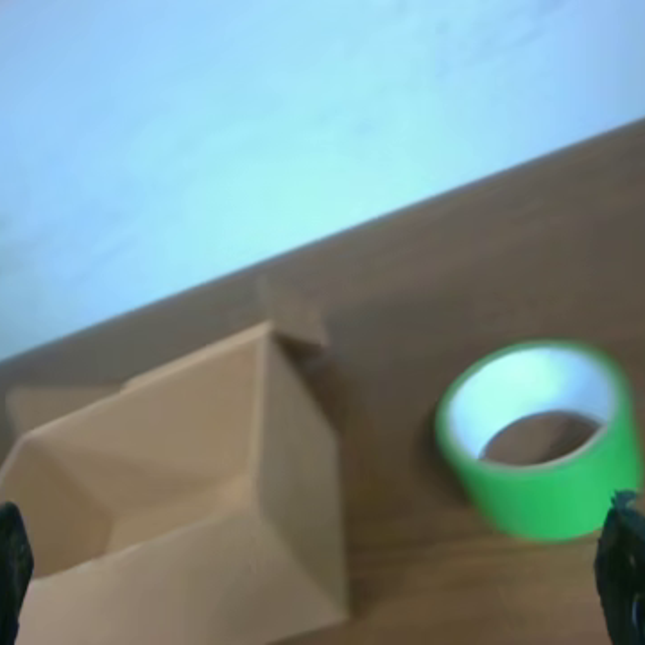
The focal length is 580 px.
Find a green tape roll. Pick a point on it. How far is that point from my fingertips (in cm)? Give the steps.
Where the fingertips would meet: at (314, 534), depth: about 9.5 cm
Green tape roll: at (545, 500), depth: about 26.1 cm
Forward = object depth - fingertip depth = 26.1 - 9.5 = 16.6 cm
Right of the fingertips: about 10.4 cm
Down from the fingertips: about 4.6 cm
Distance = sqrt(forward^2 + right^2 + down^2) = sqrt(16.6^2 + 10.4^2 + 4.6^2) = 20.1 cm
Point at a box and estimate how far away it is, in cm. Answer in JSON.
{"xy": [171, 484], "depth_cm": 41.9}
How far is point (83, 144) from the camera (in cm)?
63.3
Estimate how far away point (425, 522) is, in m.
0.317
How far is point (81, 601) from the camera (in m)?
0.267
